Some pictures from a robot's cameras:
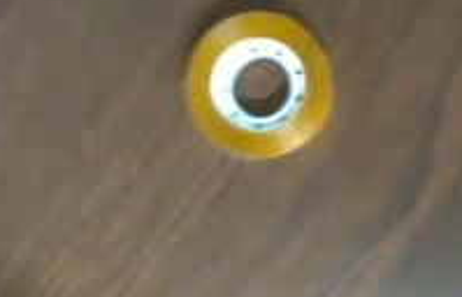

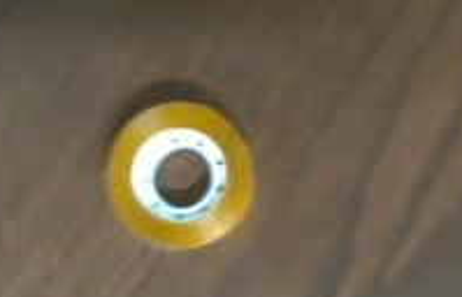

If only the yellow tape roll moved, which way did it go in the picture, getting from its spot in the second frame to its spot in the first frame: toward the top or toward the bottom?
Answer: toward the top
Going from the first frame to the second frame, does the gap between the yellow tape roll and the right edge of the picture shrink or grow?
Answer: grow
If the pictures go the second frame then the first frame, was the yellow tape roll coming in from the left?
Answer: yes
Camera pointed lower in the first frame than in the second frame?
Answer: yes
